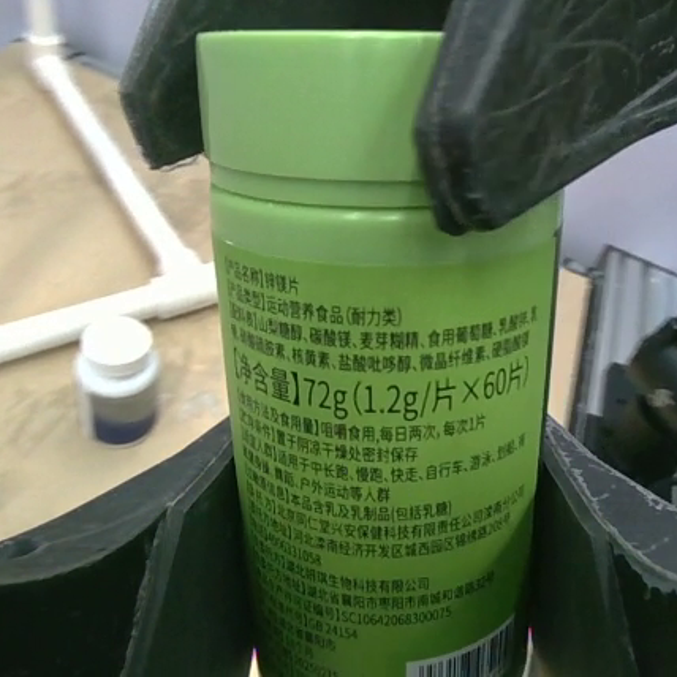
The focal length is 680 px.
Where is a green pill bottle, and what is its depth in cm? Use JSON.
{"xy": [383, 313], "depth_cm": 7.7}
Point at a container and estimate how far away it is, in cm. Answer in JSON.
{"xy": [119, 367], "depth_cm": 41.6}
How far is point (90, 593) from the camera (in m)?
0.063
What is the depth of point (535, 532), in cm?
11.4
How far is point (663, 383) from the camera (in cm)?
49.5
